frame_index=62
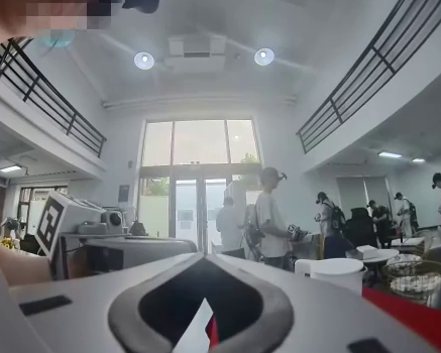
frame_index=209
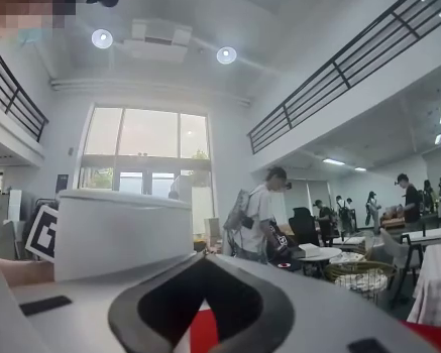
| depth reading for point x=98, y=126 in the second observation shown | 3.33 m |
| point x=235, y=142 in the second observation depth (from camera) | 4.56 m |
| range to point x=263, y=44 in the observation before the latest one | 3.25 m |
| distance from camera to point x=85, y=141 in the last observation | 3.07 m |
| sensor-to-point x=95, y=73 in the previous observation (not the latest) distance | 3.14 m |
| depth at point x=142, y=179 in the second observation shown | 3.53 m |
